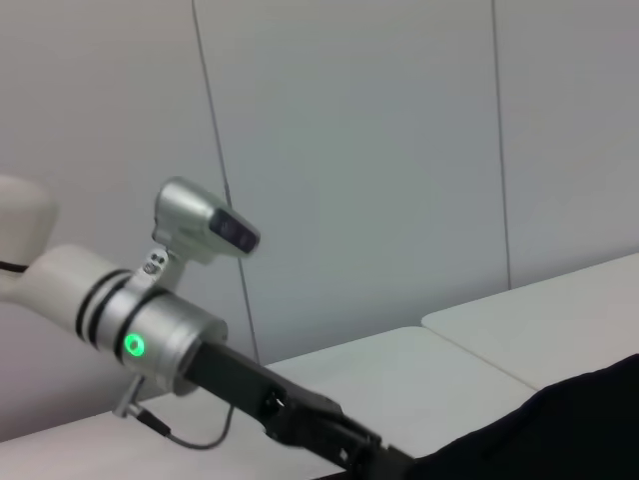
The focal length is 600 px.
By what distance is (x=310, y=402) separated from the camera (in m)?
0.411

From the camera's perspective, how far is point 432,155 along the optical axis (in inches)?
32.41

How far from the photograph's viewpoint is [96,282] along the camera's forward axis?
43.3cm

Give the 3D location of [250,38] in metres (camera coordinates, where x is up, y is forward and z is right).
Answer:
(0.241, 0.722, -0.089)

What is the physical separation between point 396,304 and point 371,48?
1.146 ft

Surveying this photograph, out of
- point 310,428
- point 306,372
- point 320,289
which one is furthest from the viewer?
point 320,289

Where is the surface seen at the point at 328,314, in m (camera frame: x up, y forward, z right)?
(-0.101, 0.836, 0.005)

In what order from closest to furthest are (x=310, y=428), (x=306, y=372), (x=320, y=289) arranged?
(x=310, y=428) < (x=306, y=372) < (x=320, y=289)

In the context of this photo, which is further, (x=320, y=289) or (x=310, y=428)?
(x=320, y=289)

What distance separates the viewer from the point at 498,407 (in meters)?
0.575

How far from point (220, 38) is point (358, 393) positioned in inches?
17.12

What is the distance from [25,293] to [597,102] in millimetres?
782

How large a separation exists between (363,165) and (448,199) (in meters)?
0.137

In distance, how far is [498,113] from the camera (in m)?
0.836

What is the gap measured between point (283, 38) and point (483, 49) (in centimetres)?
27.1

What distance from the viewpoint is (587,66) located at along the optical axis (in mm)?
855

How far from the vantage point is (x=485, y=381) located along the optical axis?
627mm

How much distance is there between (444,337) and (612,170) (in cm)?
39.4

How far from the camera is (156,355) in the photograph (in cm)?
42.0

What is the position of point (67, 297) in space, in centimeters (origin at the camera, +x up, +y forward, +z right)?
(-3.9, 42.8, -18.1)

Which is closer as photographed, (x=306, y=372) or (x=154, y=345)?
(x=154, y=345)

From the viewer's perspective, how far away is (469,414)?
57.0 centimetres

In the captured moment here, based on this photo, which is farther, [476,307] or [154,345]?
[476,307]
